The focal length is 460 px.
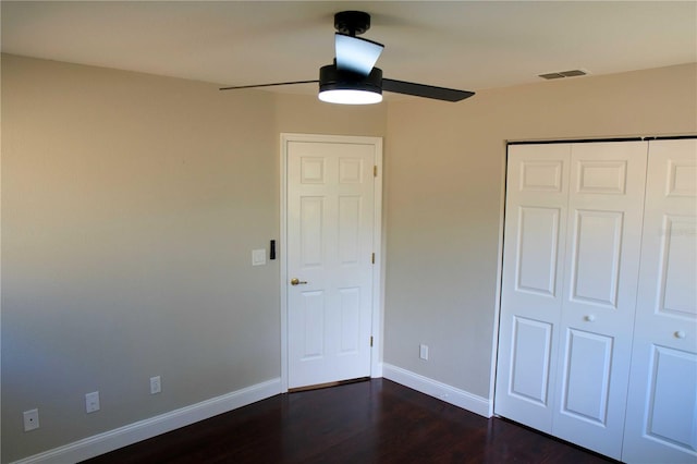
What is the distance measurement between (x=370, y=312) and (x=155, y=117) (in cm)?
231

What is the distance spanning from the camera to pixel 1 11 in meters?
1.75

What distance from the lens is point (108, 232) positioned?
110 inches

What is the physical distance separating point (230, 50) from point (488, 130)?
74.3 inches

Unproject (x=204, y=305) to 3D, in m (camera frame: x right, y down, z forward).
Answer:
(-1.03, 0.53, 3.26)

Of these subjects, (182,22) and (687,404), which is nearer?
(182,22)

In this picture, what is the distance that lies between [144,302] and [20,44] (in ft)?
5.23

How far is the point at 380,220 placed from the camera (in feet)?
12.9

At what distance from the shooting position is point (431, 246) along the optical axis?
3.66 m

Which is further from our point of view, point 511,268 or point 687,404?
point 511,268

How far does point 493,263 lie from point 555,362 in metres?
0.78

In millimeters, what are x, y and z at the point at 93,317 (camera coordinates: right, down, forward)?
(-1558, 521, 2783)

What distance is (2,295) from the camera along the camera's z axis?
2.47 metres

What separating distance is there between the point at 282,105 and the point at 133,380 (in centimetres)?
221

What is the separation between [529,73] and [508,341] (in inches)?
73.1

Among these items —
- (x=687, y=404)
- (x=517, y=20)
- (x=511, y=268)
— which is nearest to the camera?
(x=517, y=20)

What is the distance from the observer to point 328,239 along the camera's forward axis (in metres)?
3.77

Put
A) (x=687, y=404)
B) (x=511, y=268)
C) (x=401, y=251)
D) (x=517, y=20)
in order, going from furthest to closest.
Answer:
(x=401, y=251)
(x=511, y=268)
(x=687, y=404)
(x=517, y=20)

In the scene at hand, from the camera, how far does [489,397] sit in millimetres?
3434

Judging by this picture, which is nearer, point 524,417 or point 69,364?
point 69,364

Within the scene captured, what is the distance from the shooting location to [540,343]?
3195 mm

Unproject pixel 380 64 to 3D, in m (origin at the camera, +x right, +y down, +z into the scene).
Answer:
(0.18, -0.93, 2.53)

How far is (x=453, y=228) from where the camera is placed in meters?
3.51
